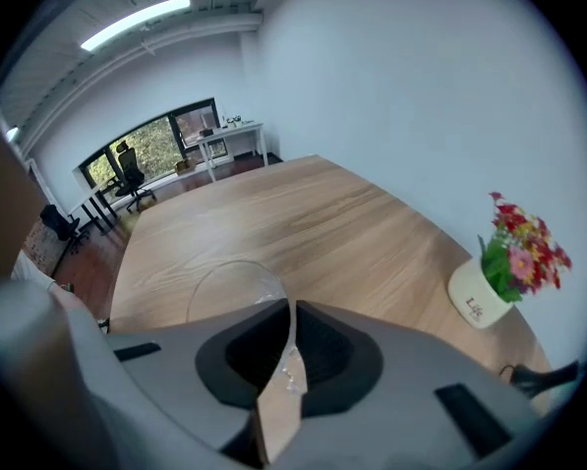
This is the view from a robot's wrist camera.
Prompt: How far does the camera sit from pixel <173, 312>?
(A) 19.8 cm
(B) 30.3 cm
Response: (A) 19.8 cm

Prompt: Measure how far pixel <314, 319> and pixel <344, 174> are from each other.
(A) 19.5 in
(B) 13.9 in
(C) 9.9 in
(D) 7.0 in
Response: (A) 19.5 in

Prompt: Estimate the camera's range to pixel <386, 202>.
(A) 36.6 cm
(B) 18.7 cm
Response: (A) 36.6 cm

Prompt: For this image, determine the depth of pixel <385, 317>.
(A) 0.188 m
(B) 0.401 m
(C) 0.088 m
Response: (A) 0.188 m

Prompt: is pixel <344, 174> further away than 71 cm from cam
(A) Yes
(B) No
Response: (B) No

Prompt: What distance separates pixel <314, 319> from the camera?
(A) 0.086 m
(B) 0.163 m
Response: (A) 0.086 m

